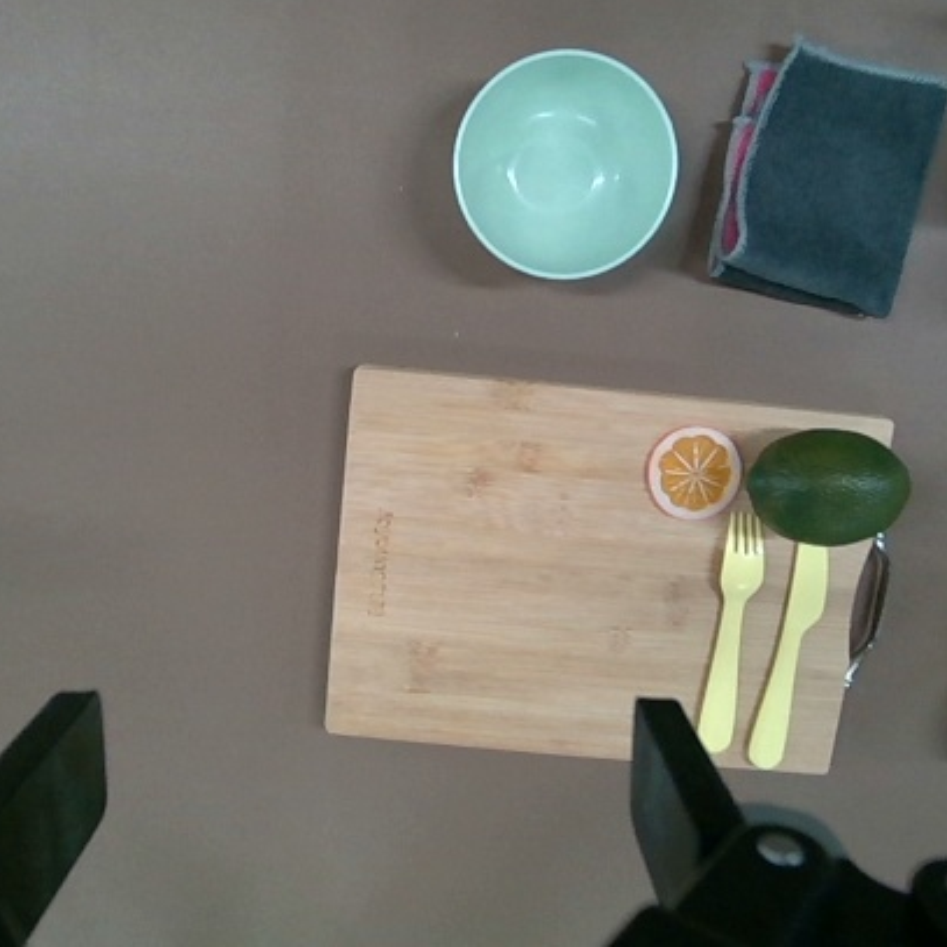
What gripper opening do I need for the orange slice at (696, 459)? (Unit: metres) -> 0.056 m
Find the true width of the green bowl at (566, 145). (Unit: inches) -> 4.7 in
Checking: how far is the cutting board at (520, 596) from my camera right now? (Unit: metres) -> 0.560 m
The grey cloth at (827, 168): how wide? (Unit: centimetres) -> 11.1 cm
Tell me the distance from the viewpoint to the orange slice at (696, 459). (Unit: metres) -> 0.540 m
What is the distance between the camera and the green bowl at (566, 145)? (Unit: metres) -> 0.513 m
